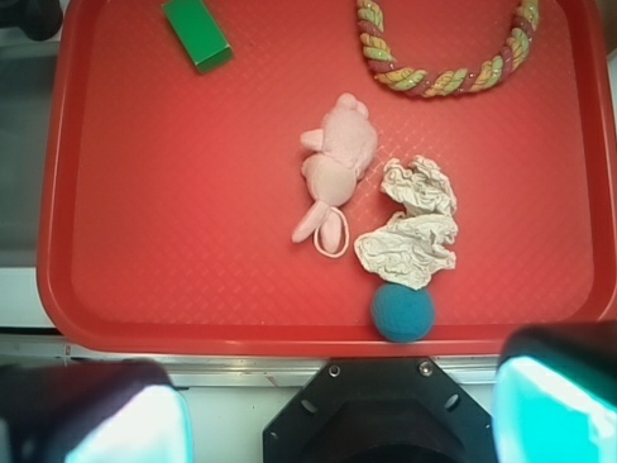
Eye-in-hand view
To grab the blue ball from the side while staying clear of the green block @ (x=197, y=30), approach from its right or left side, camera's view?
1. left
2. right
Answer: 2
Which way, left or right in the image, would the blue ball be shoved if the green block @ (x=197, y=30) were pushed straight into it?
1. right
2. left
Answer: 1
